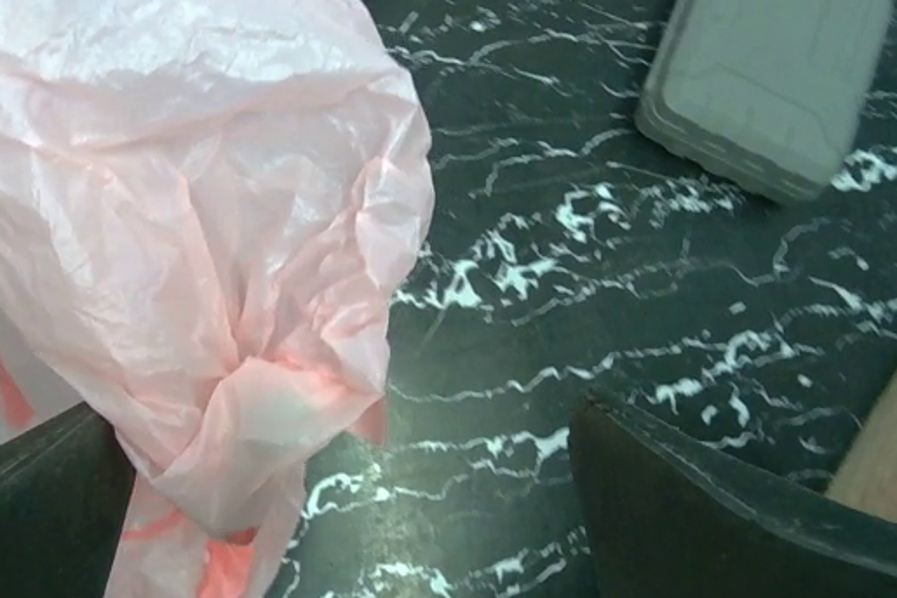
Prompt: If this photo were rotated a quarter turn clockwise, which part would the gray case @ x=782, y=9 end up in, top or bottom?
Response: bottom

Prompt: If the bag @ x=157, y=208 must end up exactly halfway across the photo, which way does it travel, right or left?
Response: right

